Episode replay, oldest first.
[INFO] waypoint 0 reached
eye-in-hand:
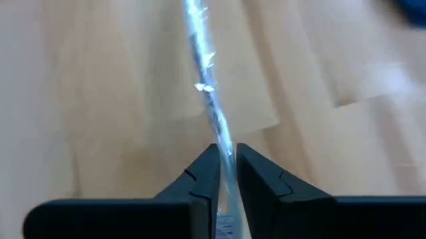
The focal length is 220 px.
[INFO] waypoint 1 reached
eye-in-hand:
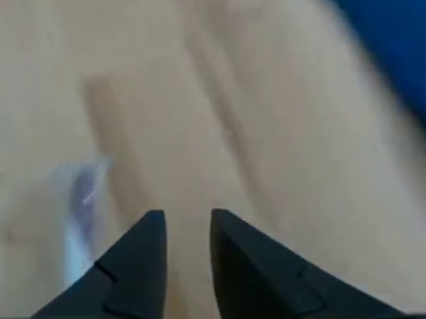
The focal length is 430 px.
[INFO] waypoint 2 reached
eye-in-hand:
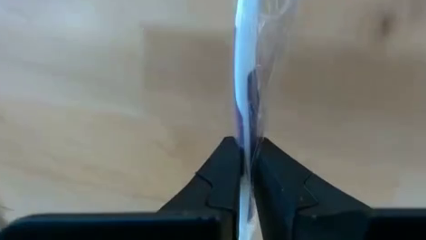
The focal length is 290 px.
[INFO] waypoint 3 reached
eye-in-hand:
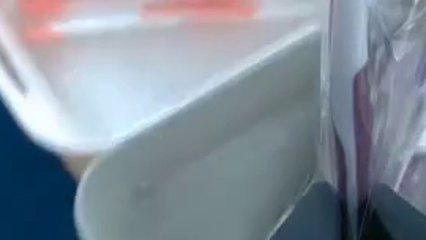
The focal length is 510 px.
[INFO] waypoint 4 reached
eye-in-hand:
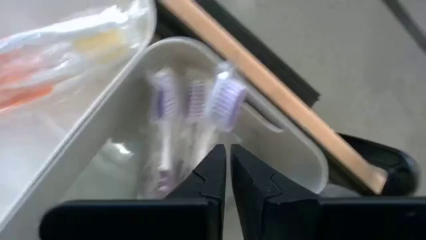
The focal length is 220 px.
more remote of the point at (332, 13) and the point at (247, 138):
the point at (332, 13)
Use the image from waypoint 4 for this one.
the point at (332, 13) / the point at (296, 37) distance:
18.9 centimeters
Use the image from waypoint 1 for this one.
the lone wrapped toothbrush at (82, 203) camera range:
13.3 centimeters
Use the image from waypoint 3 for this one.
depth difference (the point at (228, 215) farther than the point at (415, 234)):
19.5 centimeters
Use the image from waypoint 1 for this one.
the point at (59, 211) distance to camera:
13.1 centimeters
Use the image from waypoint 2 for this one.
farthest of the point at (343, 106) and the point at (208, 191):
the point at (343, 106)
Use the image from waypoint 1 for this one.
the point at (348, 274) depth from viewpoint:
14.0 centimeters
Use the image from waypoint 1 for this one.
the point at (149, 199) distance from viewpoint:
13.7 centimeters
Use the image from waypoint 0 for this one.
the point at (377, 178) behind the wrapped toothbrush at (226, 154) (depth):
2.4 centimeters
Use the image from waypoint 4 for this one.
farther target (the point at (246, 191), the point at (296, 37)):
the point at (296, 37)
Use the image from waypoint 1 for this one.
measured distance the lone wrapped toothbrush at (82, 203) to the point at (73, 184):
0.7 centimeters
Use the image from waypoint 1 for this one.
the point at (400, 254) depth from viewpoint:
14.6 centimeters
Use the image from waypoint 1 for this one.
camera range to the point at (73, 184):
13.5 centimeters
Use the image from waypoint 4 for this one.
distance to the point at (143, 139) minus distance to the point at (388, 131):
-73.2 centimeters
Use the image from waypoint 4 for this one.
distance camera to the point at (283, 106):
14.9 centimeters
